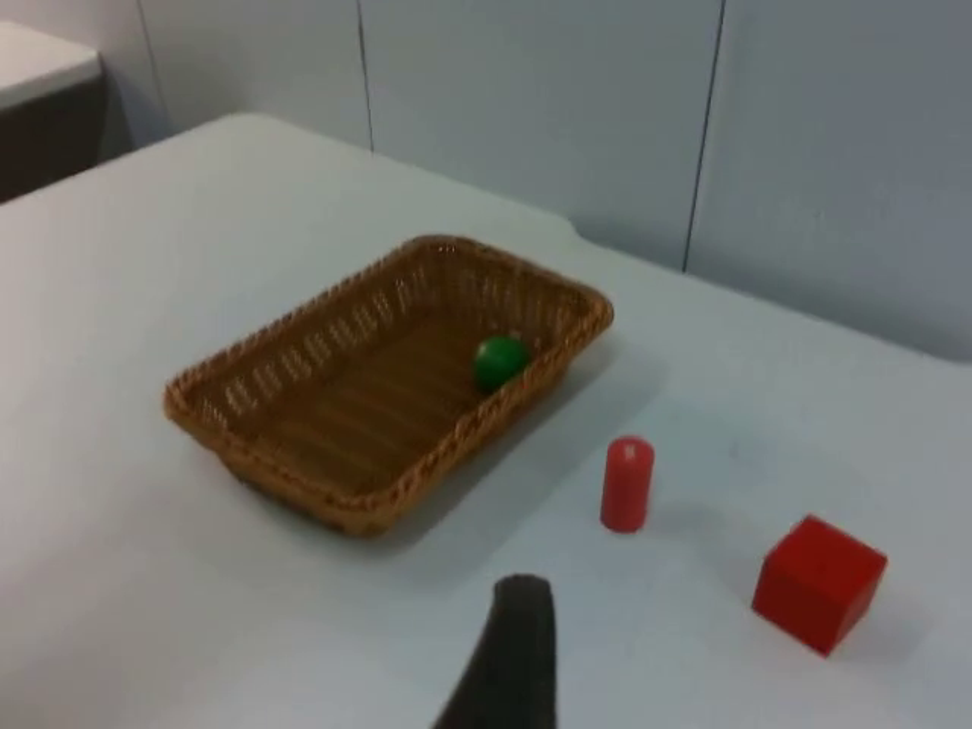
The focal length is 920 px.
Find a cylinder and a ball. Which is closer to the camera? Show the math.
Cylinder: at (626, 483), depth ≈ 56.3 cm
Ball: at (500, 363), depth ≈ 66.1 cm
Depths: 56.3 < 66.1
Answer: cylinder
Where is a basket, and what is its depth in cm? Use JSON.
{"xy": [290, 476], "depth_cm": 54.5}
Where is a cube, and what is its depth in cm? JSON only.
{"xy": [819, 580], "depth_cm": 49.9}
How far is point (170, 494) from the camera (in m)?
0.625
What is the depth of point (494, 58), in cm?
90.6
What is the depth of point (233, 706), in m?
0.495
